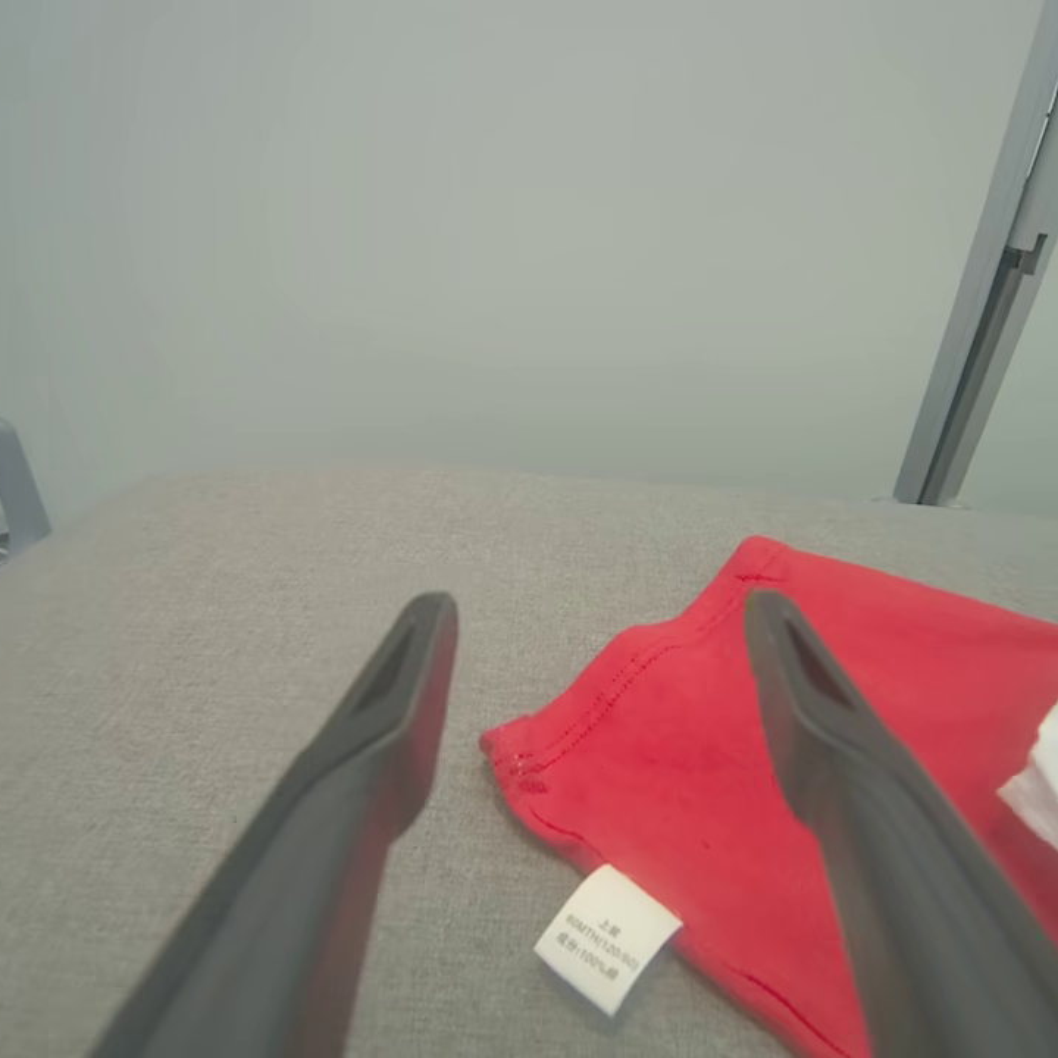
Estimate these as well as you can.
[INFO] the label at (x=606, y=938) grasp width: 2.5 centimeters
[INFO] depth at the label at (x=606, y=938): 17.9 centimeters
